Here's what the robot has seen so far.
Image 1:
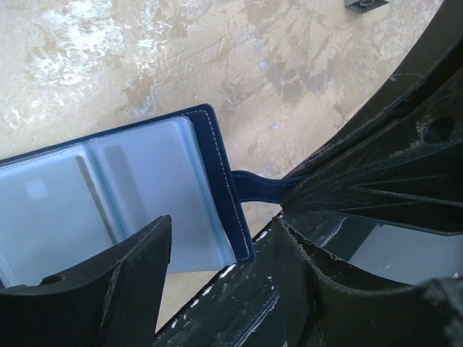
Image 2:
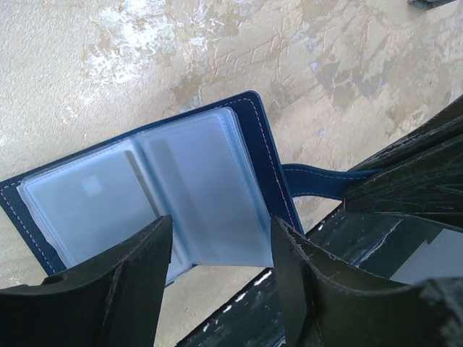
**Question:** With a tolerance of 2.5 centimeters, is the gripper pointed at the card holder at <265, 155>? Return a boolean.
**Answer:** False

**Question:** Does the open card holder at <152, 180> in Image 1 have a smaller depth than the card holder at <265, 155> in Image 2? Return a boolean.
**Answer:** False

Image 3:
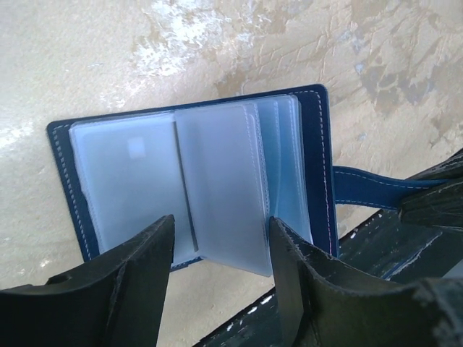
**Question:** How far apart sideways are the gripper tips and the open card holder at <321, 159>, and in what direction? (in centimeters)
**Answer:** Right: 4.9 centimeters

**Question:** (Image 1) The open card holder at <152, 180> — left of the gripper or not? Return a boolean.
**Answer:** True

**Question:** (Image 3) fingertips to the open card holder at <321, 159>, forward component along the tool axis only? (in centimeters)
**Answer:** 1.5 centimeters

